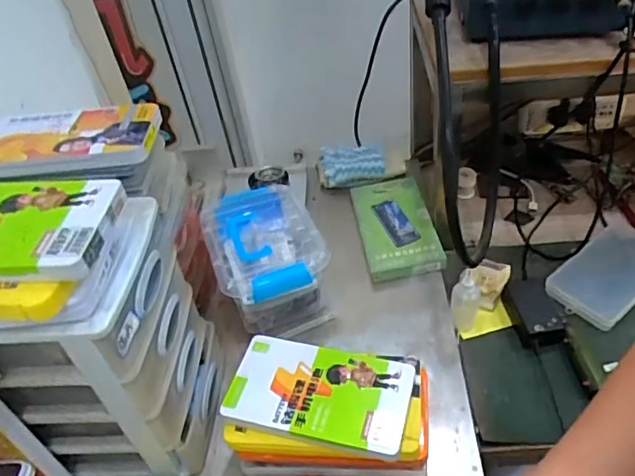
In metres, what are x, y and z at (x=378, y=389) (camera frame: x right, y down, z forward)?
(0.060, 0.148, 0.528)

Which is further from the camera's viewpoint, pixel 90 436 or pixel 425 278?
pixel 425 278

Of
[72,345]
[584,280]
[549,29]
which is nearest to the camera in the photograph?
[72,345]

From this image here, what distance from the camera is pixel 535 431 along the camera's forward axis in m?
0.580

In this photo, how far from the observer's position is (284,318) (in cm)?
67.6

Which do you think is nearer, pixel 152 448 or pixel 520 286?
pixel 152 448

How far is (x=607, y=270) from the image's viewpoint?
694 millimetres

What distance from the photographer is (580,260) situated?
0.708 meters

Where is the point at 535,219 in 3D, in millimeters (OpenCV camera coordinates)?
(339, -29, 812)

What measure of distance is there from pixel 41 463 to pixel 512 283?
0.563 meters

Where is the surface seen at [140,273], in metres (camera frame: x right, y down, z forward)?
(-0.150, 0.030, 0.475)

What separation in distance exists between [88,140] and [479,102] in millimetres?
427

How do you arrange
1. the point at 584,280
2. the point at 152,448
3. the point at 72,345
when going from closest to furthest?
the point at 72,345 < the point at 152,448 < the point at 584,280

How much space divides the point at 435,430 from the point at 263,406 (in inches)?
7.24

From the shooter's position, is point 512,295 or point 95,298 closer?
point 95,298

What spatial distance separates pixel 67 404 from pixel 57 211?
18.2 centimetres

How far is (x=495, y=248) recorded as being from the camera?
773mm

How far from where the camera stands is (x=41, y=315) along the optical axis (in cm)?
38.4

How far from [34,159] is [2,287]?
18.7 centimetres

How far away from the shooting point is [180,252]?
26.09 inches

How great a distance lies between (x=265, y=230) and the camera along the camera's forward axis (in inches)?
27.86

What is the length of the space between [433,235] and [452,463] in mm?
310

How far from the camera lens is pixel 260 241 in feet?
2.286
